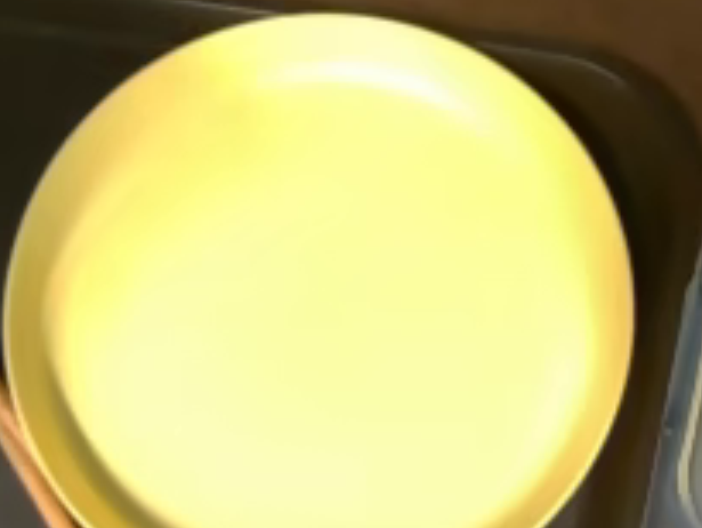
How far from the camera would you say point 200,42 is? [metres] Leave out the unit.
0.359
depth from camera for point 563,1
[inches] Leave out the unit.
14.9
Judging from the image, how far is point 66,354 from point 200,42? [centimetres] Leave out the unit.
11.0
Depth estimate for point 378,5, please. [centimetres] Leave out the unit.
38.4
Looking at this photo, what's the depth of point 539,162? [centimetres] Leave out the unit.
35.4
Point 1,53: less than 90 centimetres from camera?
Yep.
